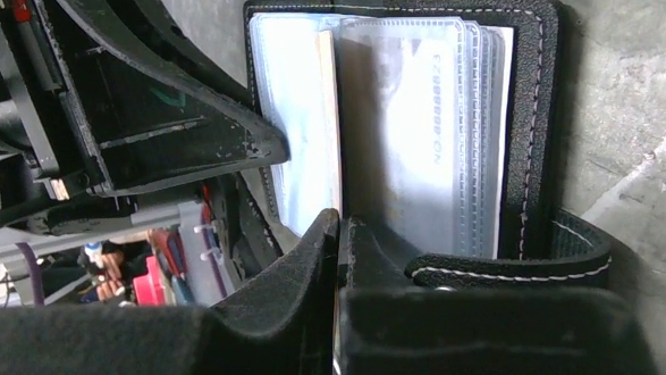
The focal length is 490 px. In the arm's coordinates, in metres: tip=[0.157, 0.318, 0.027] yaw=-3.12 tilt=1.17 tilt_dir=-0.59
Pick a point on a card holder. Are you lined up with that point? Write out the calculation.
Card holder: pixel (532, 241)
Going straight down, the gripper lands at: (398, 212)
Offset right in the picture ≈ 0.057 m
Offset up in the picture ≈ 0.016 m, after correcting for the viewing angle (in raw pixels, the point is below the landing spot)
Picture right, in the arm's axes = (cos(yaw), sin(yaw)) = (cos(-3.12), sin(-3.12)) = (-1.000, -0.022)
Picture up, in the arm's axes = (-sin(yaw), cos(yaw)) = (0.022, -1.000)
Move = offset right · picture right + offset up · picture up = 0.057 · (-1.000, -0.022) + 0.016 · (0.022, -1.000) = (-0.057, -0.017) m
New position = tip + move = (0.157, 0.318) + (-0.057, -0.017) = (0.100, 0.301) m
Distance to move = √((-0.057)² + (-0.017)²) = 0.059 m
Lined up (within 0.02 m)? 0.059 ≥ 0.02, so no
